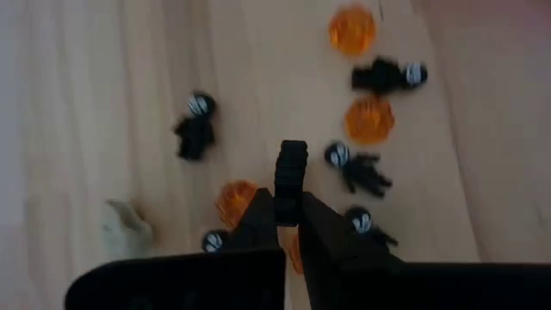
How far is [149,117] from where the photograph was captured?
15.2 cm

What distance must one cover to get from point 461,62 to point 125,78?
18.1 cm

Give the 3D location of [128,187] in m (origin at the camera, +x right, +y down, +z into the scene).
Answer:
(-0.080, 0.016, 0.150)

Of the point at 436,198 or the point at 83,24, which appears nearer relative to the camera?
the point at 436,198

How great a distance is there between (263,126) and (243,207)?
0.044 m

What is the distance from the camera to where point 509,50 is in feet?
0.461

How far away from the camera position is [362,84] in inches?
5.50

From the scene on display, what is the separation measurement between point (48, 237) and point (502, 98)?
9.82 inches

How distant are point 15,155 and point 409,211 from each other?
0.216 metres

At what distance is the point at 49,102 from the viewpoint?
158mm

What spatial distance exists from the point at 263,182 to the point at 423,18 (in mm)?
120

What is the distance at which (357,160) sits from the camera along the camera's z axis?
0.135 m

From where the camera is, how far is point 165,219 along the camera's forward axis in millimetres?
147

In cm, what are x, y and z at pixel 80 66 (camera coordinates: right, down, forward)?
(-11.3, -5.2, 15.8)

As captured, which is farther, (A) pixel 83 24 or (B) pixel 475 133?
(A) pixel 83 24

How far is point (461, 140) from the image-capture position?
0.138m

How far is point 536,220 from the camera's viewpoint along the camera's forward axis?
0.132m

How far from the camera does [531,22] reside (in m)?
0.141

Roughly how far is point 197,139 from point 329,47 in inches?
3.33

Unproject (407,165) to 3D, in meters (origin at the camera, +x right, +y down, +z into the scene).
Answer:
(0.065, 0.004, 0.139)

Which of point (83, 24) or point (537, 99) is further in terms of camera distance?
point (83, 24)
